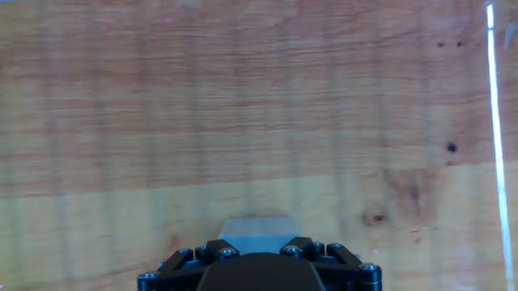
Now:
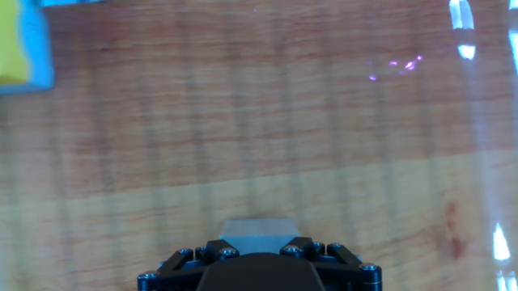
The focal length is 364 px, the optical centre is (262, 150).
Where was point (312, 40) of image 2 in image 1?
[38, 62]
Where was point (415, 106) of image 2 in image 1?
[148, 134]
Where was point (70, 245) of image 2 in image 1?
out of view
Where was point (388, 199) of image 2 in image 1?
[117, 229]
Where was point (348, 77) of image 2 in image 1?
[76, 101]
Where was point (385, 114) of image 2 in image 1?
[116, 141]
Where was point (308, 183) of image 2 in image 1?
[32, 211]
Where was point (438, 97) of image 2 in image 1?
[173, 126]
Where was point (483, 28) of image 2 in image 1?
[223, 56]
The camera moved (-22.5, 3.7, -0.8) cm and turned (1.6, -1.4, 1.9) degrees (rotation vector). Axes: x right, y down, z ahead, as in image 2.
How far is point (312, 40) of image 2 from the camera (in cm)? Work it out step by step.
Match in image 1: (38, 62)
Lens distortion: small
Without the rotation = (38, 62) rotated by (-1.6, 1.4, -1.9) degrees = (49, 81)
Disparity in x = 49 - 312 = -263 px
Pixels from centre = 49 - 262 = -213 px
Depth = (focal length * move right - pixels from centre * move ahead) / disparity = (364 * (-22.5) - (-213) * (-0.8)) / (-263) = (-8190 - 170.4) / (-263) = -8360.4 / (-263) = 31.8 cm
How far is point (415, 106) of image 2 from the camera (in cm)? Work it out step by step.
Match in image 1: (148, 134)
Lens distortion: small
Without the rotation = (148, 134) rotated by (-1.6, 1.4, -1.9) degrees = (157, 148)
Disparity in x = 157 - 415 = -258 px
Pixels from centre = 157 - 262 = -105 px
Depth = (focal length * move right - pixels from centre * move ahead) / disparity = (364 * (-22.5) - (-105) * (-0.8)) / (-258) = (-8190 - 84) / (-258) = -8274 / (-258) = 32.1 cm
